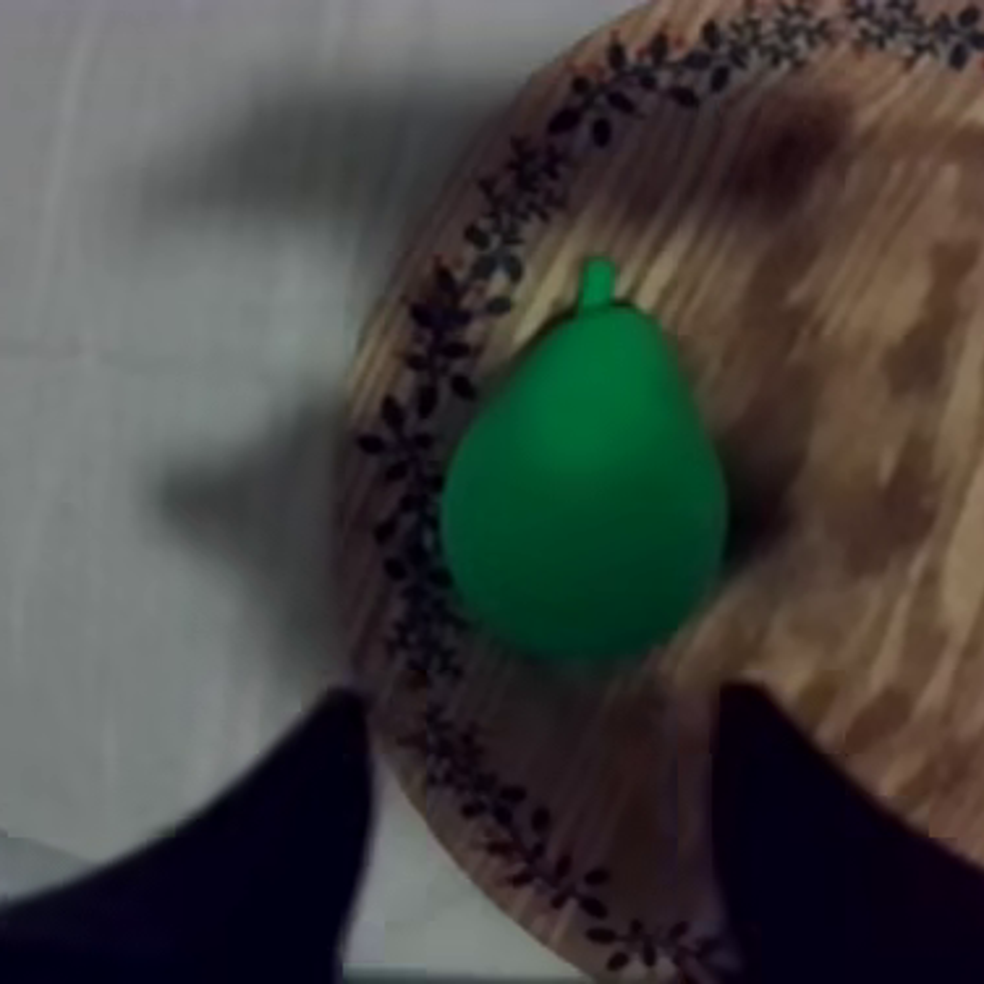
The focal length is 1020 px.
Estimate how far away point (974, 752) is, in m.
0.259
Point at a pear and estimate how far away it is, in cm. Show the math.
Pixel: (590, 498)
Edge pixels: (493, 635), (684, 376)
Size in the image = sqrt((684 - 493)^2 + (635 - 376)^2) = 322 px
Real size ≈ 7.1 cm
Depth = focal length * real size / size in the image = 1020 * 7.1 / 322 = 22.5 cm
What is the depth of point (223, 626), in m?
0.276
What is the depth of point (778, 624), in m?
0.260
